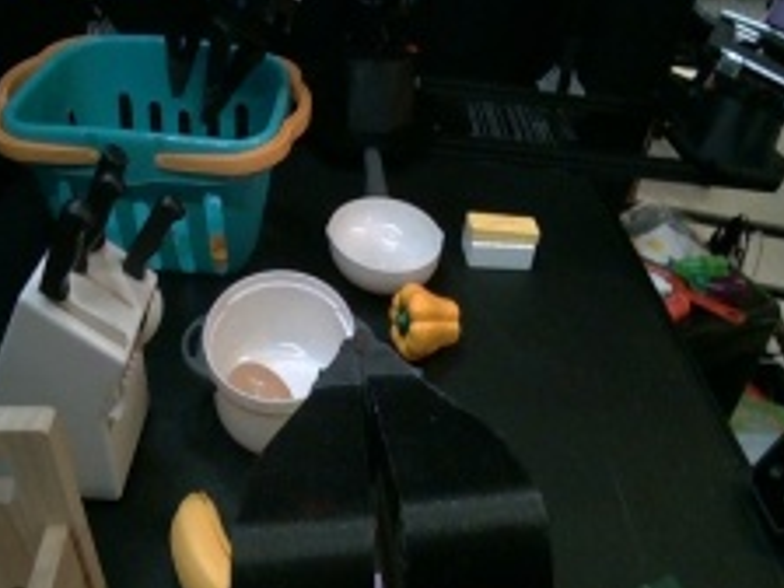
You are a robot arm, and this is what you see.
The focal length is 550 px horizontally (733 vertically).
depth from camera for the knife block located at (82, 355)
Looks like 11.7 inches.
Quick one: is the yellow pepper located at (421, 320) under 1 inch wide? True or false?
false
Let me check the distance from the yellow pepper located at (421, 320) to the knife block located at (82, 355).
Around 10.0 inches.
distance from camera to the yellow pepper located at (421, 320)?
Roughly 17.7 inches from the viewpoint.
